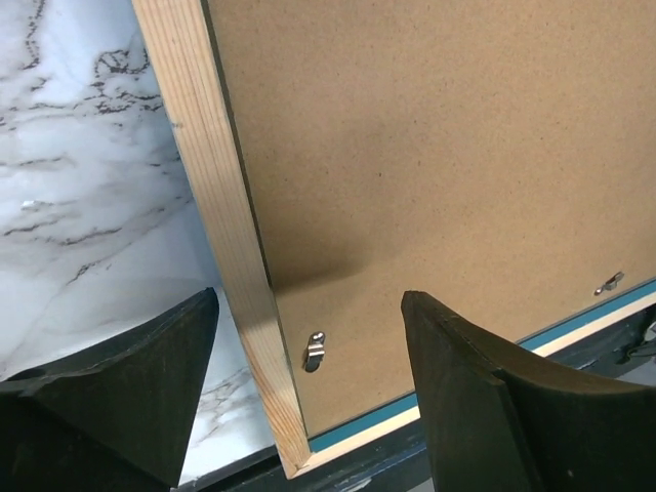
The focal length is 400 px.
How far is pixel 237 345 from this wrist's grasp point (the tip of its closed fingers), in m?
0.049

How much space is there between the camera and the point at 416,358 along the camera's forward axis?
0.135 meters

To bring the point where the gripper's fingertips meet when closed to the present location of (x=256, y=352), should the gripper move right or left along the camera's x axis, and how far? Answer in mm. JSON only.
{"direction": "left", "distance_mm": 22}

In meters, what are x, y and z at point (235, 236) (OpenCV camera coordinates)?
(-0.030, -0.005, 0.125)

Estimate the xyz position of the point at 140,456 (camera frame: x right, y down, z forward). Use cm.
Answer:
(-4.2, 4.6, 8.8)

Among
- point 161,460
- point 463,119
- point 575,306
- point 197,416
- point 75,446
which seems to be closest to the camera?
point 75,446

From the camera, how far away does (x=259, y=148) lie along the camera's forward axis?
0.125 m

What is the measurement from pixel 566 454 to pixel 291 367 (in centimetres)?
13.7

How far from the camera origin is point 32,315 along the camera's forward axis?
0.131m

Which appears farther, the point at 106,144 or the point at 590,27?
the point at 590,27

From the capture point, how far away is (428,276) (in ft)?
0.617

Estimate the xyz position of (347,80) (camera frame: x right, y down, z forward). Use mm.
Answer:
(5, -54, 126)

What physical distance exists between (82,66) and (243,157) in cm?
4.7

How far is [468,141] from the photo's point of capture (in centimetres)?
15.8

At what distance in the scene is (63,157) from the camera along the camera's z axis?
0.111 m

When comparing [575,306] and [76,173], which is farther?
[575,306]

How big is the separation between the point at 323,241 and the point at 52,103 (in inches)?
3.64

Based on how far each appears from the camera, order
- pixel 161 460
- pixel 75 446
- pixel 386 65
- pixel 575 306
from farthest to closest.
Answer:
pixel 575 306 > pixel 386 65 > pixel 161 460 > pixel 75 446

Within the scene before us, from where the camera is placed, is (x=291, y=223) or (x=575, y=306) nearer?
(x=291, y=223)

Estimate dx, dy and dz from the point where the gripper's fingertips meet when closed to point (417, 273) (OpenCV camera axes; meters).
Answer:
(0.046, -0.009, 0.034)

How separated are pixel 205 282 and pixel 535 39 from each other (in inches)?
6.00

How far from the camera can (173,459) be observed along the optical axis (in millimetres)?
107

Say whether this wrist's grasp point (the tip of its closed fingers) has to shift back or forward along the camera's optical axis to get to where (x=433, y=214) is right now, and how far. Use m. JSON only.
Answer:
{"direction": "forward", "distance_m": 0.020}

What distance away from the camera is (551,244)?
8.49 inches

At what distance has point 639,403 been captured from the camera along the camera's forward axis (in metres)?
0.043

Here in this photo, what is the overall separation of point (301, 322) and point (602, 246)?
19.1 cm

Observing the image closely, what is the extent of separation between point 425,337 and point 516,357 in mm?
38
